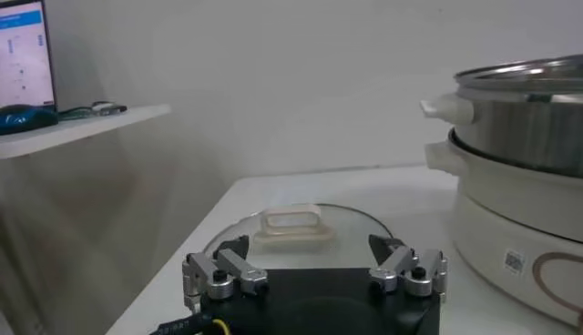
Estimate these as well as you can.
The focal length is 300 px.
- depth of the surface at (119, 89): 74 cm
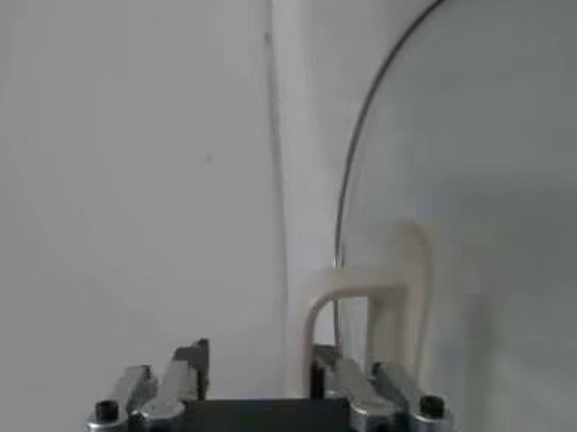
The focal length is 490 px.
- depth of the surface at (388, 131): 26 cm
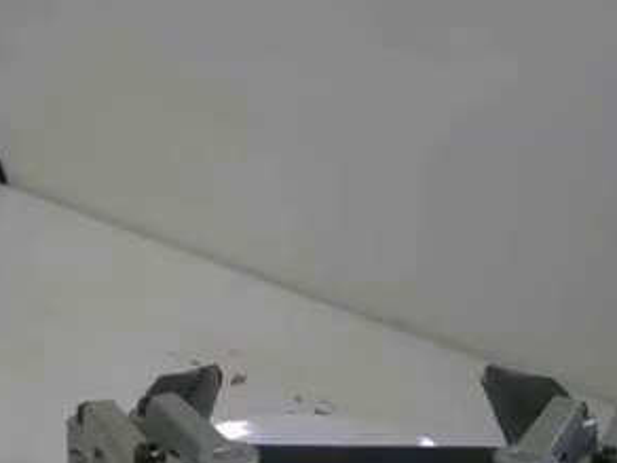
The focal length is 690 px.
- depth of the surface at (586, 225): 49 cm
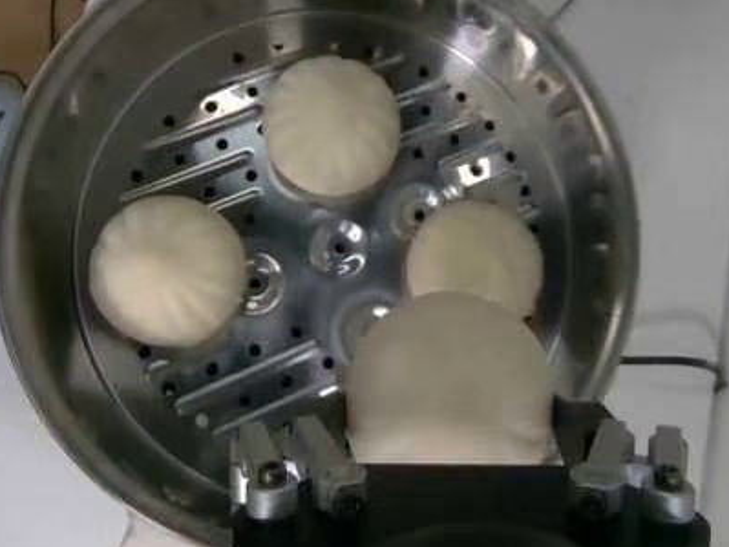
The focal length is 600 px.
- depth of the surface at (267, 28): 36 cm
